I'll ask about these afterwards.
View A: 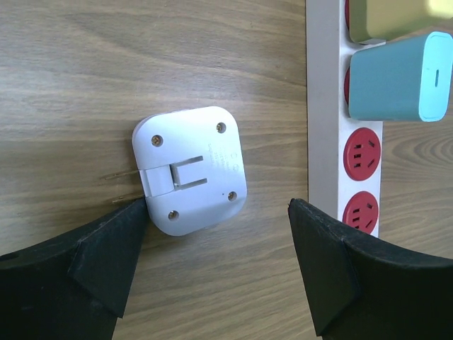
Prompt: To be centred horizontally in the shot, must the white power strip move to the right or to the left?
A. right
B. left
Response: B

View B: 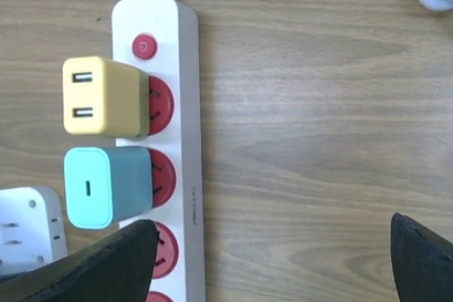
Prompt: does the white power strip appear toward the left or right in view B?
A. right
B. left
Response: B

